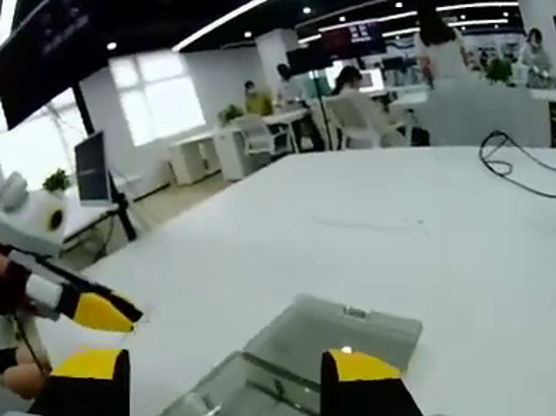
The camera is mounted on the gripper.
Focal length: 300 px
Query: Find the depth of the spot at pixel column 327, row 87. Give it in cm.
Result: approximately 346.5 centimeters
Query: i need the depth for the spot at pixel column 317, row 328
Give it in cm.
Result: approximately 32.5 centimeters
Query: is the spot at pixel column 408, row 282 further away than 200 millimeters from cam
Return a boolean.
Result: true
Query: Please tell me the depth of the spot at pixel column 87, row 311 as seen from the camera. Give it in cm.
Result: approximately 19.6 centimeters
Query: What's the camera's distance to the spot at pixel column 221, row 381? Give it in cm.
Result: approximately 26.8 centimeters
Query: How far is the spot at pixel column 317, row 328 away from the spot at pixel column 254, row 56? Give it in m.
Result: approximately 6.988 meters
